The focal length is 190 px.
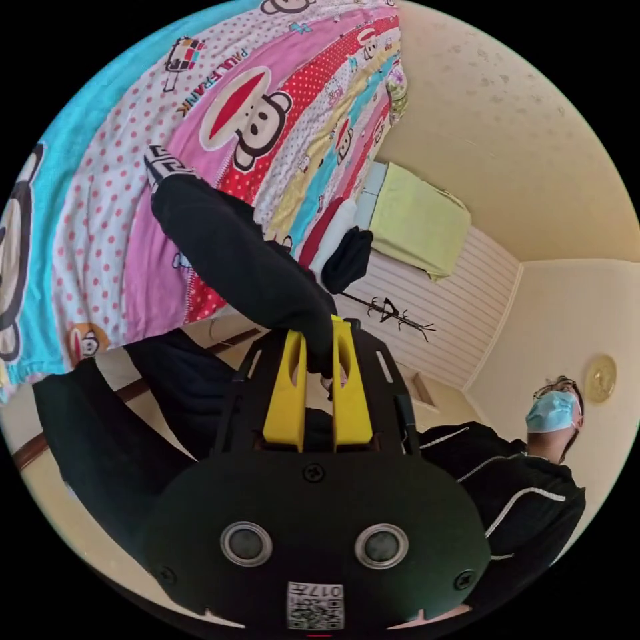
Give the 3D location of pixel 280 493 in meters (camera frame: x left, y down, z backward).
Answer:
(0.012, 0.047, -0.040)

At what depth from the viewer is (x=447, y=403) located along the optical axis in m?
2.00

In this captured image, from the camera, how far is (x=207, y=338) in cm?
118.4

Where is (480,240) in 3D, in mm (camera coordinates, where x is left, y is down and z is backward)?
(-2177, -1207, -1894)

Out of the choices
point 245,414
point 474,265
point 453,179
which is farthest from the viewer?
point 474,265

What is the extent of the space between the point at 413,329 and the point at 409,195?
166.6 centimetres

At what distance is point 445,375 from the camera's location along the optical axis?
2.50 metres

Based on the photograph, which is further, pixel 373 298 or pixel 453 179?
pixel 373 298

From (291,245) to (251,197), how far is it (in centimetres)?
29.1

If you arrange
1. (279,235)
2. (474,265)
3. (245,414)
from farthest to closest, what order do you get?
(474,265) > (279,235) > (245,414)

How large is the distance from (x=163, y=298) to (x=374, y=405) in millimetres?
298

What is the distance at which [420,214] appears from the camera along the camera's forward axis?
1.67m

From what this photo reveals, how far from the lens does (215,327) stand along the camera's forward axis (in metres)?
1.26

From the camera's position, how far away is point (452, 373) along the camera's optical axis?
97.51 inches

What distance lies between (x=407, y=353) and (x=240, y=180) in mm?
2686

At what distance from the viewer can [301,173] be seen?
416 millimetres

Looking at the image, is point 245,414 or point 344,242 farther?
point 344,242

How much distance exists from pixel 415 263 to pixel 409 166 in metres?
1.10

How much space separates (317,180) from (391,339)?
2.26m

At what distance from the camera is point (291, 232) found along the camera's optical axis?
54.4 centimetres

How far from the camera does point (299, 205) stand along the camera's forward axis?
50.1 centimetres

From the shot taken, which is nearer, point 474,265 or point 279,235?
point 279,235

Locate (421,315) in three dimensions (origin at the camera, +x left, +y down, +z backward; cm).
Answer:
(-131.4, -17.0, -233.4)
